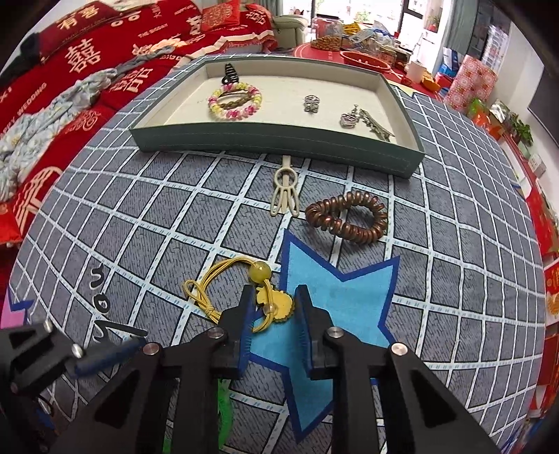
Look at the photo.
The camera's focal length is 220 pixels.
**Question:** Give me the direct distance from the surface at x=408, y=354 to the surface at x=355, y=265. [centimetres]
**Answer:** 8.1 centimetres

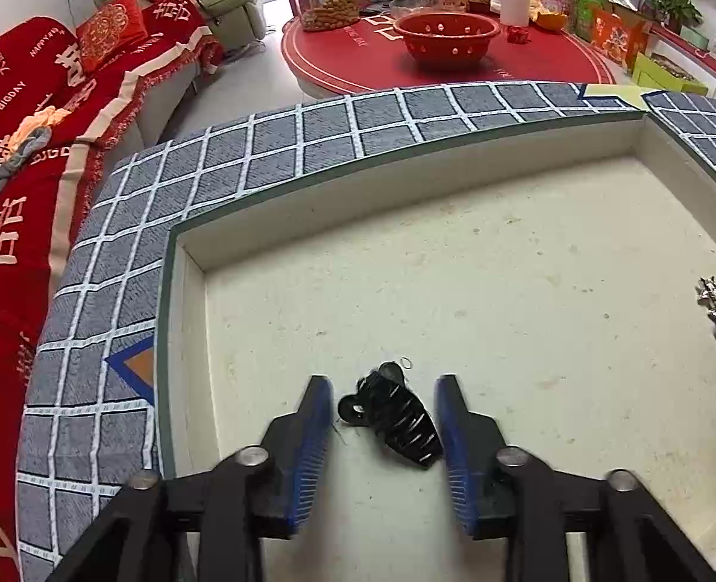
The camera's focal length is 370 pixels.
**Question:** Give me the direct distance from the surface at x=317, y=133 to the surface at x=306, y=340. [centimetres]
**Answer:** 16.8 centimetres

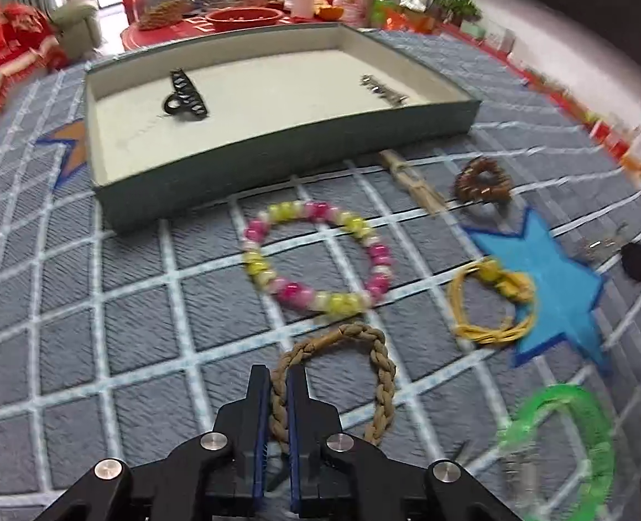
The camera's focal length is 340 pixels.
**Question:** Give me the direct distance from the surface at x=336, y=453 to the surface at x=247, y=300. [centimetres]
**Answer:** 10.6 centimetres

